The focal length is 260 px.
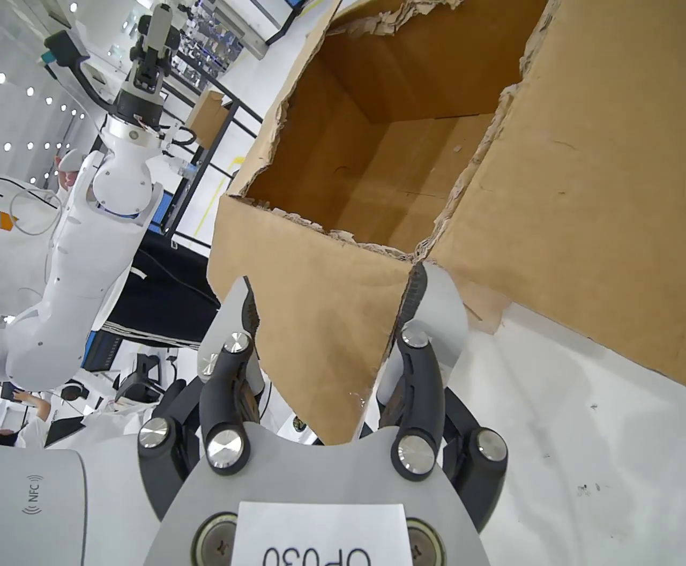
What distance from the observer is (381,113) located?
36.9 cm

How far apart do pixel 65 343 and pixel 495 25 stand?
2.189 feet

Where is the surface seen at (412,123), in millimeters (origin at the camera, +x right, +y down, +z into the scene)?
(117, -209, 354)

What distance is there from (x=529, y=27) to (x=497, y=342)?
25.7cm

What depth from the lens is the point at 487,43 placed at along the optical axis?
0.206 meters

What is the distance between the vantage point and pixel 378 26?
239 millimetres

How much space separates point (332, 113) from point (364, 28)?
120mm

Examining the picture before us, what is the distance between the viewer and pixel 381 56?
272 millimetres

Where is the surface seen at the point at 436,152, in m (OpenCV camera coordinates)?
(0.135, -0.151, 0.317)

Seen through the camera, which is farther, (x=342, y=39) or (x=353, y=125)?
(x=353, y=125)

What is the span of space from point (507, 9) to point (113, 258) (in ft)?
1.820

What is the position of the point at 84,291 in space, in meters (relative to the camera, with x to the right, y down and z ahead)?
(-0.380, 0.031, 0.387)

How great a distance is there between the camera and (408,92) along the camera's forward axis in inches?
12.14

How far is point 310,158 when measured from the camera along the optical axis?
0.373m

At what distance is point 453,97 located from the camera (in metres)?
0.283

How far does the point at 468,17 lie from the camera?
0.192 metres

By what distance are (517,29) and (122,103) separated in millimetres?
455

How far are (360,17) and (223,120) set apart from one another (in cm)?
122.0

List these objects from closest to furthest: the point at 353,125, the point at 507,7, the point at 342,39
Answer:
the point at 507,7, the point at 342,39, the point at 353,125

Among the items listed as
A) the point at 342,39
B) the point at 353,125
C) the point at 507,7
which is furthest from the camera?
the point at 353,125

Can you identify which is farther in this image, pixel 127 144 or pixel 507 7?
pixel 127 144

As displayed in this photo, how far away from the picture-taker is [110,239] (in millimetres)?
382
